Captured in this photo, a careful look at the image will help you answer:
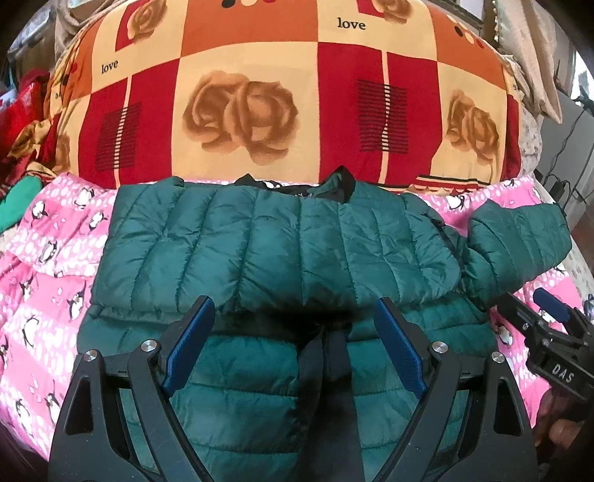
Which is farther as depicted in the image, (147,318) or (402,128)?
(402,128)

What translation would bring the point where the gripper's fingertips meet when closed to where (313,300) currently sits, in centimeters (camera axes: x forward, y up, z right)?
(4.7, -1.1, 1.5)

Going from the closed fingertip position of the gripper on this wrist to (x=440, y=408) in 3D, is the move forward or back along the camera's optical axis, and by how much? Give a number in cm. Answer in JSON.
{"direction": "back", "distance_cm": 8.9}

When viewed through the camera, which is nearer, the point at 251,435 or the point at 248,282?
the point at 251,435

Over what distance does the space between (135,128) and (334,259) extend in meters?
0.434

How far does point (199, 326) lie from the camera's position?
0.299ft

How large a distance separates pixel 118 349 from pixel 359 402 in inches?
7.81

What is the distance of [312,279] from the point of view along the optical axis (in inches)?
7.35

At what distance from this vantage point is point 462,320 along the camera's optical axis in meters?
0.192

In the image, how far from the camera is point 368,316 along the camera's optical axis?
0.191 metres

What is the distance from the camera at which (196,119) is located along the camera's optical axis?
0.329m

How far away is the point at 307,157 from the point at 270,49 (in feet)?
0.709

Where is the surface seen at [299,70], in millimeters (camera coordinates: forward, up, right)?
(311, 296, 8)

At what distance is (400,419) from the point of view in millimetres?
124

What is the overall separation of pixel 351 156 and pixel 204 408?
395 mm

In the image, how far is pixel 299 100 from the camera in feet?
1.087

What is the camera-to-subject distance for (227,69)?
0.302m

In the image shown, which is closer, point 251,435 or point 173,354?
point 173,354

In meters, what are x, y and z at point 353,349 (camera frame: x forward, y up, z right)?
(0.169, -0.087, 0.048)

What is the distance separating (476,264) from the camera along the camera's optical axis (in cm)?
21.3

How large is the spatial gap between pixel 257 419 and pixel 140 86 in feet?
1.815

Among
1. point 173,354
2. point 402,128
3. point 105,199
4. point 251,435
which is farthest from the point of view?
point 402,128

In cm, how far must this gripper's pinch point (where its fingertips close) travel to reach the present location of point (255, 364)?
6.6

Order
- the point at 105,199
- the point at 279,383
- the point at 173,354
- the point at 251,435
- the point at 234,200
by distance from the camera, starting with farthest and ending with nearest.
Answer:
1. the point at 105,199
2. the point at 234,200
3. the point at 279,383
4. the point at 251,435
5. the point at 173,354

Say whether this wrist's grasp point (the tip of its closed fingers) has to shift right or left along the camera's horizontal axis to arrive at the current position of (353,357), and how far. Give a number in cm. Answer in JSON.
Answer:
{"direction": "right", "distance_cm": 4.7}

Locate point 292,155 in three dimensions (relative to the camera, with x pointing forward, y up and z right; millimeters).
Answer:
(361, 145, -3)

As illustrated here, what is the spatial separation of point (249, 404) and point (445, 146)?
0.526 m
